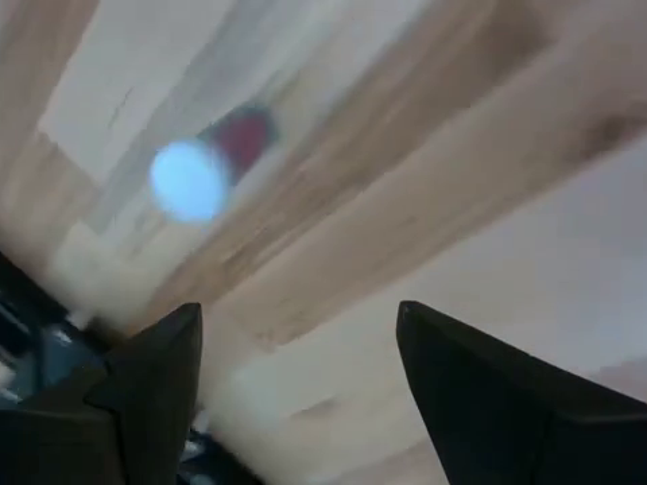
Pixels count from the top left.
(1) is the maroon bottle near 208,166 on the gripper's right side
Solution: No.
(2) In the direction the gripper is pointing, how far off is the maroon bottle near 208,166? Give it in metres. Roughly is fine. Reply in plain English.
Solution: Projected onto the approach axis, the distance from the fingertips to the maroon bottle near 208,166 comes to 0.04 m.
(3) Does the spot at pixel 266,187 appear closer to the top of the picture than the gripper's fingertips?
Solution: Yes.
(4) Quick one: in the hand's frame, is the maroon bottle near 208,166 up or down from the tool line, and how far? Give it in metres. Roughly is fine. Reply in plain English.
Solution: In the gripper frame, the maroon bottle near 208,166's up/down displacement from the approach line is 0.03 m up.
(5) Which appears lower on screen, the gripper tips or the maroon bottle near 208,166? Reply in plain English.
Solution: The gripper tips are lower in the frame.
